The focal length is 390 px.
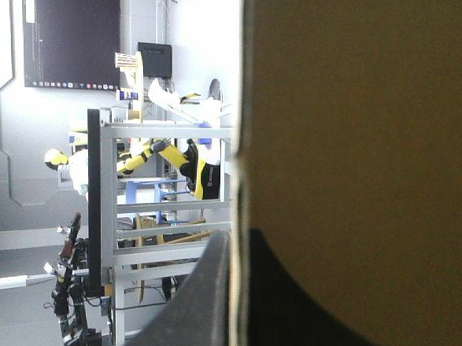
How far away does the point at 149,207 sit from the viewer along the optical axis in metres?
2.87

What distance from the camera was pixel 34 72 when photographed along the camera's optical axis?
15.253 feet

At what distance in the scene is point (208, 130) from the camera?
1.79m

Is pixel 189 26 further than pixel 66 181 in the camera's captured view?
Yes

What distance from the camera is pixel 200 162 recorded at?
334.6cm

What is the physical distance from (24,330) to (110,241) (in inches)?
92.10

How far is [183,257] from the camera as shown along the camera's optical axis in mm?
1843

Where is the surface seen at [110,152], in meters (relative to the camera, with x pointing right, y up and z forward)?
(-0.501, 0.087, 1.622)

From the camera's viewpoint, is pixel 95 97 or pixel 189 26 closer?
pixel 189 26

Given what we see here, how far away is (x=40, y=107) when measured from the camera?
476.3 cm

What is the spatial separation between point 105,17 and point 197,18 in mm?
1489

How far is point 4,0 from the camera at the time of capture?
14.640 ft

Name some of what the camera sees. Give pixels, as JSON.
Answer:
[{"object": "board", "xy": [361, 145]}]

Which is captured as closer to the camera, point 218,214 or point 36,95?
point 218,214

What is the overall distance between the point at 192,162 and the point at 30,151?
98.30 inches

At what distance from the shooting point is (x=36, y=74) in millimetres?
4661

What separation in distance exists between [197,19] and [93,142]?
8.905 ft

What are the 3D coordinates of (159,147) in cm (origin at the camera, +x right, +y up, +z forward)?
(-62.8, 22.5, 340.4)
